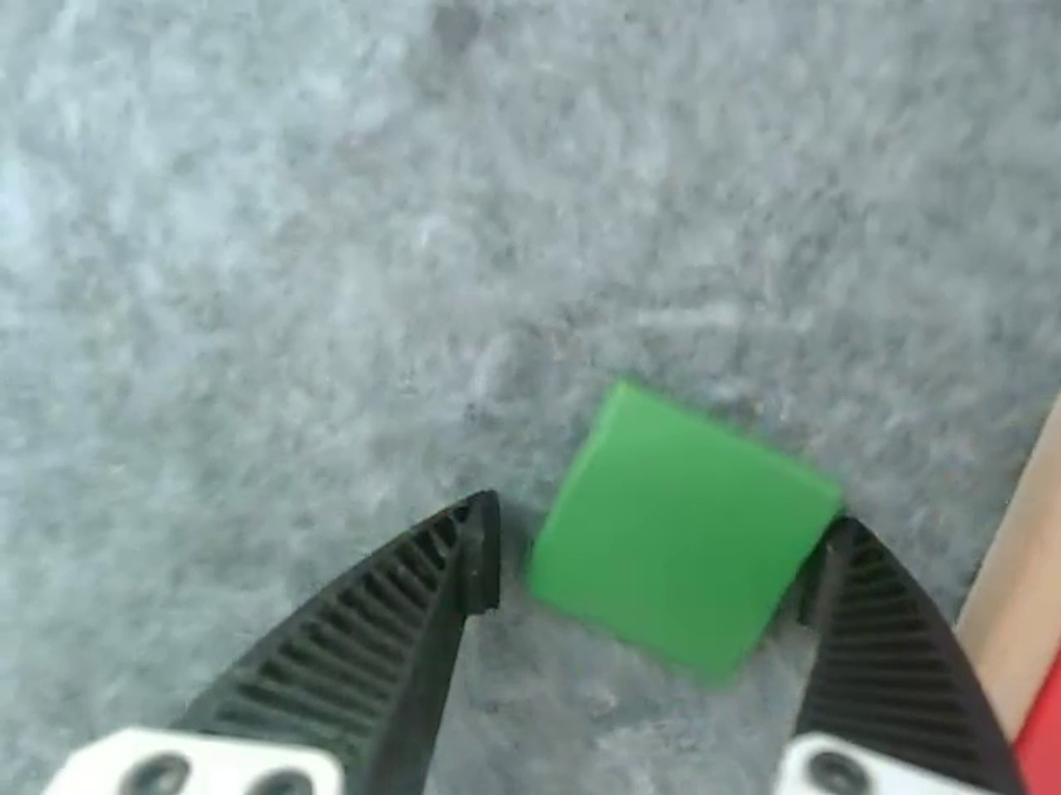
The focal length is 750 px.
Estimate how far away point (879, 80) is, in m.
0.126
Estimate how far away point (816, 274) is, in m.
0.132
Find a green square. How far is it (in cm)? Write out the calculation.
Location: (683, 525)
Edge pixels: (566, 482), (786, 587)
Apparent span = √((786 - 566)² + (587 - 482)²) = 244 px
True span ≈ 4.3 cm
Depth = focal length × true span / apparent span = 750 × 4.3 / 244 = 13.2 cm
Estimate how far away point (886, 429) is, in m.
0.135
